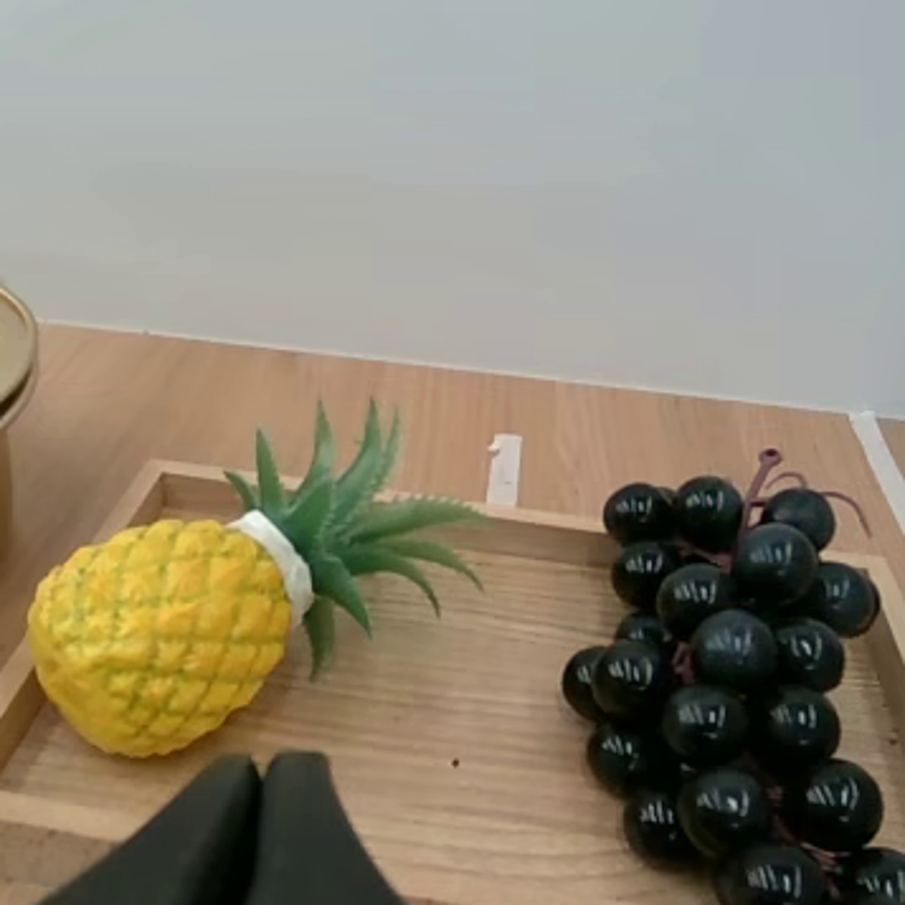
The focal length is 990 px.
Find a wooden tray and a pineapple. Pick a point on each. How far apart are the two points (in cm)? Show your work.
Wooden tray: at (442, 723), depth ≈ 28.3 cm
Pineapple: at (160, 624), depth ≈ 23.4 cm
Gap across the image ≈ 7.7 cm
Depth gap = 28.3 - 23.4 = 4.9 cm
Total distance = √(gap across the image² + depth gap²) = √(7.7² + 4.9²) = 9.1 cm
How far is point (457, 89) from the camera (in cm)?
40.9
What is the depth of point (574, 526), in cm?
33.8
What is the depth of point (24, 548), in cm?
35.4
